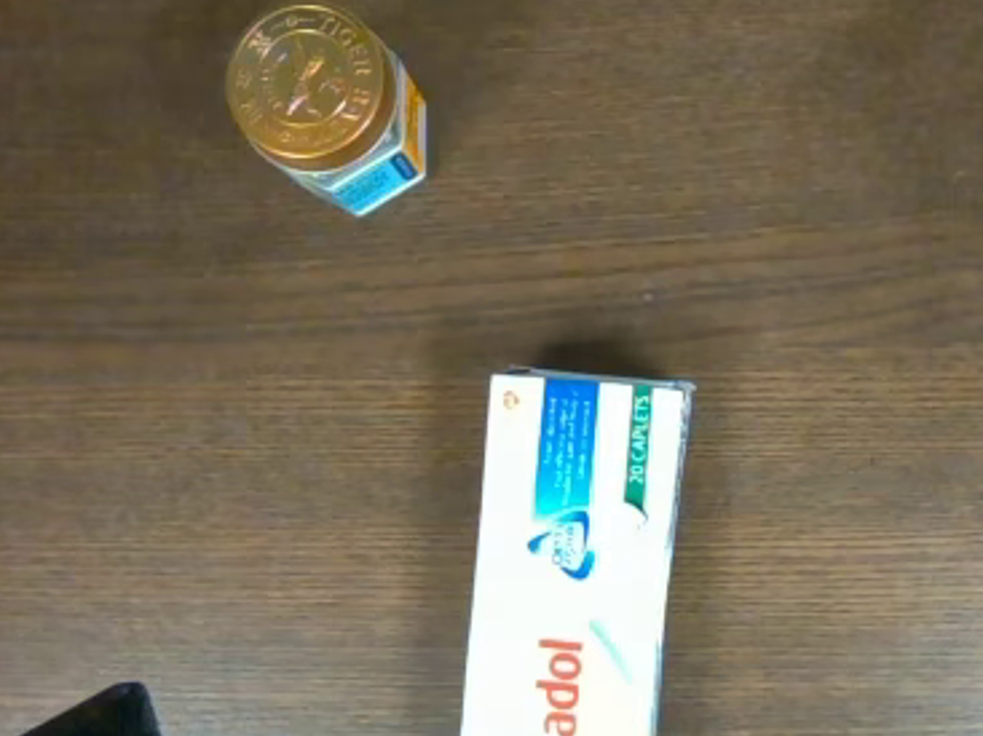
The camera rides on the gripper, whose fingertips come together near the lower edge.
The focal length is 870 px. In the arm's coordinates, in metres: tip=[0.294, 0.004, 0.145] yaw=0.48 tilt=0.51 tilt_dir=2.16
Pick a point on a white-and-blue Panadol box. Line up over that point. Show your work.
White-and-blue Panadol box: pixel (585, 432)
Spot straight below the gripper: (615, 580)
Offset right in the picture ~ -0.008 m
Offset up in the picture ~ 0.038 m
Picture right, in the arm's axes = (cos(yaw), sin(yaw)) = (cos(0.48), sin(0.48)) = (0.887, 0.462)
Picture up, in the arm's axes = (-sin(yaw), cos(yaw)) = (-0.462, 0.887)
Move = offset right * picture right + offset up * picture up = -0.008 * (0.887, 0.462) + 0.038 * (-0.462, 0.887) = (-0.025, 0.030) m
New position = tip + move = (0.294, 0.004) + (-0.025, 0.030) = (0.269, 0.034) m
Length of the move = sqrt((-0.025)**2 + 0.030**2) = 0.039 m
Lined up before the move (within 0.02 m)? 0.039 >= 0.02, so no
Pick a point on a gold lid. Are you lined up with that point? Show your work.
Gold lid: pixel (306, 70)
Spot straight below the gripper: (615, 580)
Offset right in the picture ~ -0.075 m
Offset up in the picture ~ 0.122 m
Picture right, in the arm's axes = (cos(yaw), sin(yaw)) = (cos(0.48), sin(0.48)) = (0.887, 0.462)
Picture up, in the arm's axes = (-sin(yaw), cos(yaw)) = (-0.462, 0.887)
Move = offset right * picture right + offset up * picture up = -0.075 * (0.887, 0.462) + 0.122 * (-0.462, 0.887) = (-0.123, 0.074) m
New position = tip + move = (0.294, 0.004) + (-0.123, 0.074) = (0.171, 0.078) m
Length of the move = sqrt((-0.123)**2 + 0.074**2) = 0.144 m
Lined up (within 0.02 m)? 0.144 >= 0.02, so no
